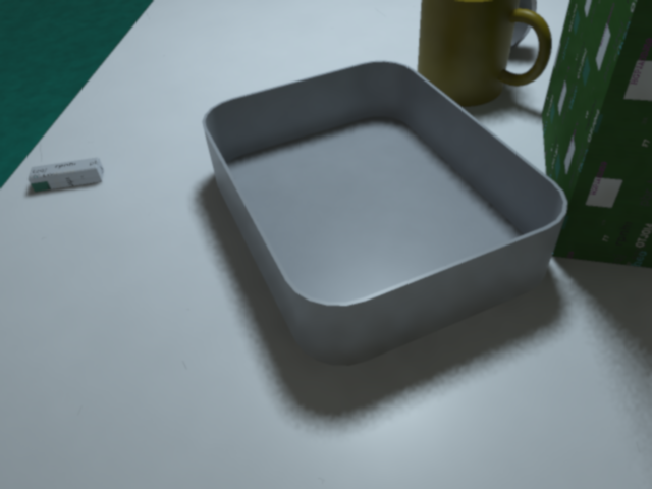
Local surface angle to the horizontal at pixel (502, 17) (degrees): 90
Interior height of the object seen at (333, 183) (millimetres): 49
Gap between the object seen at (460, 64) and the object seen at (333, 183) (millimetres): 41
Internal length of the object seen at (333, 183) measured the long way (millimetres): 210
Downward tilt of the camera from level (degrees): 45
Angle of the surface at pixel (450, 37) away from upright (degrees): 0
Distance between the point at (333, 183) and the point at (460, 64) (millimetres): 151
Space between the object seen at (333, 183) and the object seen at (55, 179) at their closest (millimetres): 89
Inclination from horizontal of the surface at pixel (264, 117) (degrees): 90
